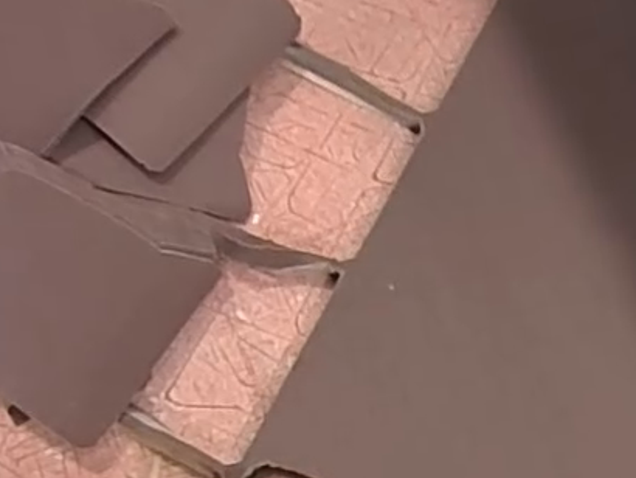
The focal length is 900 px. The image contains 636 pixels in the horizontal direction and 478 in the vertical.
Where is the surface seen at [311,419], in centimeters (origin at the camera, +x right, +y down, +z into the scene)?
(-0.3, 8.0, 39.8)

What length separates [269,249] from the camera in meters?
0.41

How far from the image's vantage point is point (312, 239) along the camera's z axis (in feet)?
1.43

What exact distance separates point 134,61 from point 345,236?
0.13 metres

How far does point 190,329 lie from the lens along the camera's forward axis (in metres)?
0.42

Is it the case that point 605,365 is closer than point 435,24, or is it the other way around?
point 605,365

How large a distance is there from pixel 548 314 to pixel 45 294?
22.6cm

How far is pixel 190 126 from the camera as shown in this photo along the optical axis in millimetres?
431

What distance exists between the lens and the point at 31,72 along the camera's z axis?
0.43m

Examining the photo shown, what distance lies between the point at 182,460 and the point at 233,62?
18.9 cm

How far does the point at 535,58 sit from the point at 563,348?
0.15 m

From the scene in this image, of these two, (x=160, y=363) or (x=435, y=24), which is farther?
(x=435, y=24)

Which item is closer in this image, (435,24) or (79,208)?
(79,208)

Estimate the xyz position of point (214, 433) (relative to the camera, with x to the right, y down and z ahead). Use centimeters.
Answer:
(-4.6, 8.8, 40.3)

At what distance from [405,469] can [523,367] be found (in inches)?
2.79

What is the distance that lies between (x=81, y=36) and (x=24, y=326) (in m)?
0.14

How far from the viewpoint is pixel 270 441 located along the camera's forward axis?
1.290ft

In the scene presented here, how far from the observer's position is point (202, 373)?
1.356ft

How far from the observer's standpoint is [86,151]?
42.7 cm

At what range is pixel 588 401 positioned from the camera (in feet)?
1.32

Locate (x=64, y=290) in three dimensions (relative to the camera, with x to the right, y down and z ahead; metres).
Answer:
(-0.112, 0.023, 0.399)
